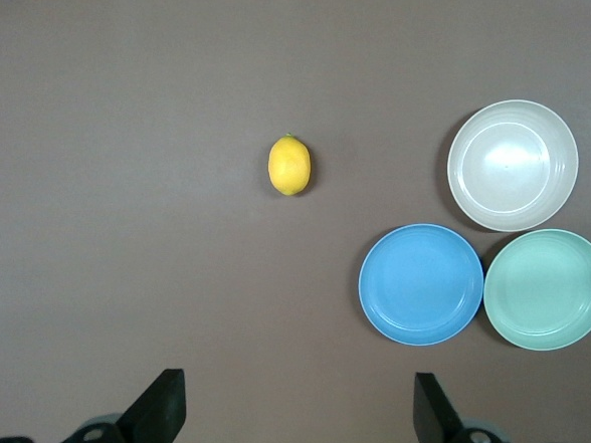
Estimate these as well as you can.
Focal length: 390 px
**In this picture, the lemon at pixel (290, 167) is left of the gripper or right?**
Left.

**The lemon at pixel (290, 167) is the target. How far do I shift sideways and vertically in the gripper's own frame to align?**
0.039 meters left, then 0.138 meters up.

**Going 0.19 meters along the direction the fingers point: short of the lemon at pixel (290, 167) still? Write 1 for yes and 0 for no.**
1

